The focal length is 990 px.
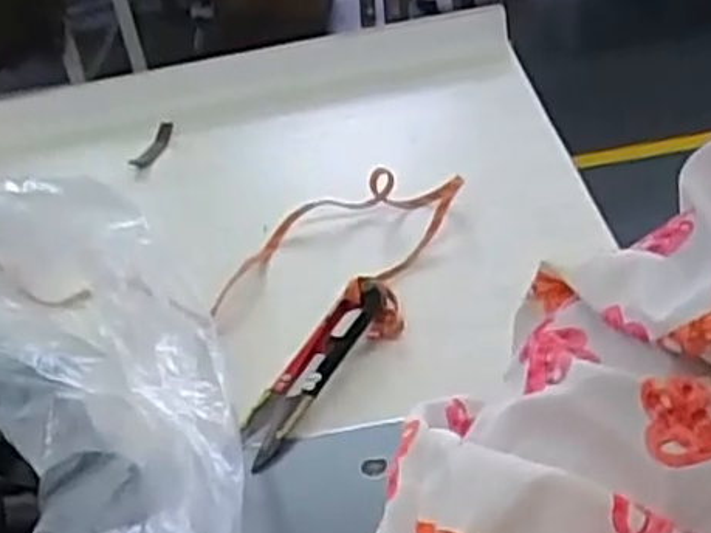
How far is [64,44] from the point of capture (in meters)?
2.610

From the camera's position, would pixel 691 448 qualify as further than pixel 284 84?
No

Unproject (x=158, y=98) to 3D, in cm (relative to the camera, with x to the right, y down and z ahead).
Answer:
(-12.6, -10.6, 65.1)

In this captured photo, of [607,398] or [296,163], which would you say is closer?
[607,398]

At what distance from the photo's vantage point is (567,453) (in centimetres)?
24.6

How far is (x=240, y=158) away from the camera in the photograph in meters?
0.598

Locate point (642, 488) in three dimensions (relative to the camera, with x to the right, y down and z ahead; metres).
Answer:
(0.071, 0.055, 0.238)

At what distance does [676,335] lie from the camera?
254mm

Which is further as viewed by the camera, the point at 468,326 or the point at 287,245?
the point at 287,245

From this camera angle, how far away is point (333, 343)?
1.305ft

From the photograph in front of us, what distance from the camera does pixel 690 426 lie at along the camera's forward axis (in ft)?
0.810

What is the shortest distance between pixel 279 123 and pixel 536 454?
1.263 feet

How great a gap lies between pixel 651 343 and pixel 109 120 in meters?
0.476

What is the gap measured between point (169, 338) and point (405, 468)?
0.157 metres

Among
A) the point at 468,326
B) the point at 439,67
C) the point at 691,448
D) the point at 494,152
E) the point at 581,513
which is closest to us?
the point at 581,513

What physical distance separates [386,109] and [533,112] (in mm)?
87

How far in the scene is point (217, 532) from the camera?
30.1 cm

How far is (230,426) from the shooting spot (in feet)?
1.106

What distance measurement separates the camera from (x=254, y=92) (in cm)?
65.2

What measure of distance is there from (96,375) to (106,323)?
38 mm

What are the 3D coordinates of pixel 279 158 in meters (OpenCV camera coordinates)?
(-0.044, -0.062, 0.593)

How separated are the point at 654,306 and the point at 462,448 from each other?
0.071 m

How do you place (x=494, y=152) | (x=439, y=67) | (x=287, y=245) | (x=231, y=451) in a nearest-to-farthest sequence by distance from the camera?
1. (x=231, y=451)
2. (x=287, y=245)
3. (x=494, y=152)
4. (x=439, y=67)
